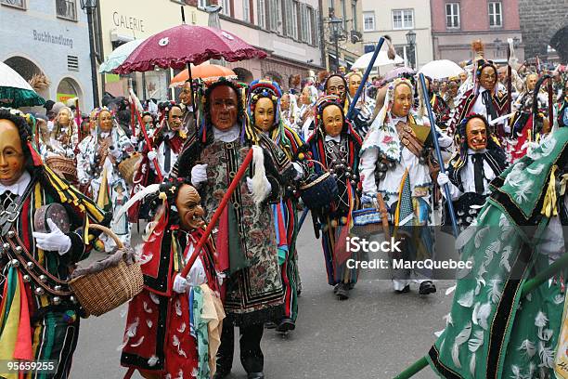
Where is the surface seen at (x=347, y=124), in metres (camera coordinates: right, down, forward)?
(0.58, -0.60, 7.82)

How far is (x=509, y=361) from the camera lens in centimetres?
365

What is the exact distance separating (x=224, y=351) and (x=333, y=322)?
1.66 m

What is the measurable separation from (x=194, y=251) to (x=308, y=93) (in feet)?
40.6

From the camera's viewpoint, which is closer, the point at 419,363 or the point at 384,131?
the point at 419,363

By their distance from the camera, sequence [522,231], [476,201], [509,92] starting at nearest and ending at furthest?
1. [522,231]
2. [476,201]
3. [509,92]

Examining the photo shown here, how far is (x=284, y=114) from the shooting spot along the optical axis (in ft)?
55.5

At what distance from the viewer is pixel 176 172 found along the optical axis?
5.32 metres

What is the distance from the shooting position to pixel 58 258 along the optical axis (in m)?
4.11

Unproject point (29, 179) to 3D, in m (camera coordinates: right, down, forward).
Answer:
(-1.24, -0.05, 4.15)

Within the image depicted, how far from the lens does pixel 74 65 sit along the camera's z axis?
21.7 meters

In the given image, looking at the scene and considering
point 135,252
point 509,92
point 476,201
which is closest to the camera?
point 135,252

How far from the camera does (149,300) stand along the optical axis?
14.9 feet

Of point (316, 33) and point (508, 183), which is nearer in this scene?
point (508, 183)

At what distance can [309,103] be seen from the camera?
52.5 ft

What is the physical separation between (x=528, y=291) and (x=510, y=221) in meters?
0.30

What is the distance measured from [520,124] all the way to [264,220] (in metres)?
4.88

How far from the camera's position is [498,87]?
12.1m

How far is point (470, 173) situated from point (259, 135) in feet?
9.26

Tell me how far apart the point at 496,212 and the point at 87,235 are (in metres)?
1.94

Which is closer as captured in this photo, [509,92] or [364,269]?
[364,269]

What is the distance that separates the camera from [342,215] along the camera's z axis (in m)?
7.83

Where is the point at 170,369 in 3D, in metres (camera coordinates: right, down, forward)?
(-0.60, 0.94, 4.47)
